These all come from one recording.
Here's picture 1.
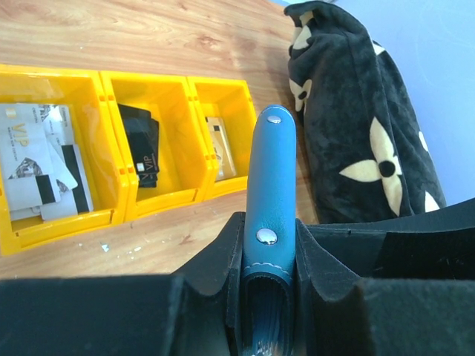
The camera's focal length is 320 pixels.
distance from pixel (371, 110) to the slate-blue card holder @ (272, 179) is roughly 45.9 cm
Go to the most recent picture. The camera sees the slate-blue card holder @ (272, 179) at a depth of 12.4 cm.
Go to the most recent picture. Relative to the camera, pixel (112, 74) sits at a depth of 39.8 cm.
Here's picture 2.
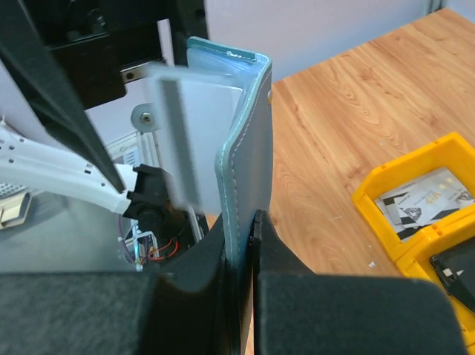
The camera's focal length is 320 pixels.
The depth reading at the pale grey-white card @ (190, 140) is 17.4 cm.
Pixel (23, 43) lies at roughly 15.9 cm from the camera.
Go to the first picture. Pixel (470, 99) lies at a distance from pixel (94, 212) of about 77.2 cm.
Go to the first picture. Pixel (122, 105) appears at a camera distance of 47.6 cm.
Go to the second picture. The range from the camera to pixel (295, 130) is 65.5 cm.
